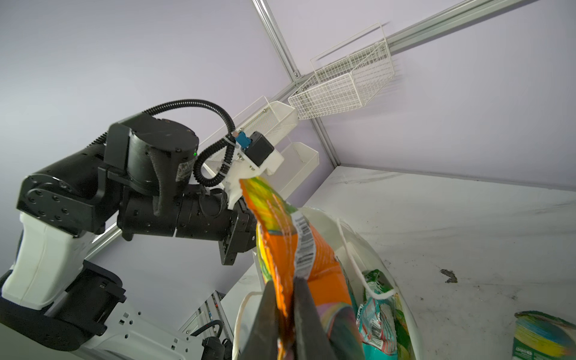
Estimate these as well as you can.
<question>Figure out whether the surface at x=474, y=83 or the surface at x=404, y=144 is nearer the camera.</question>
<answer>surface at x=474, y=83</answer>
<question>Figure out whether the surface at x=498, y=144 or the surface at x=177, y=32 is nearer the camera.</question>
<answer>surface at x=498, y=144</answer>
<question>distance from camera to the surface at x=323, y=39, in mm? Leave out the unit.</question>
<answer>637</answer>
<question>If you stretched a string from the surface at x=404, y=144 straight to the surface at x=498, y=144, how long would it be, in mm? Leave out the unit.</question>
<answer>220</answer>
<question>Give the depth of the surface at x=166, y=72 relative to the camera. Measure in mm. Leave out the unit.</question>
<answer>601</answer>
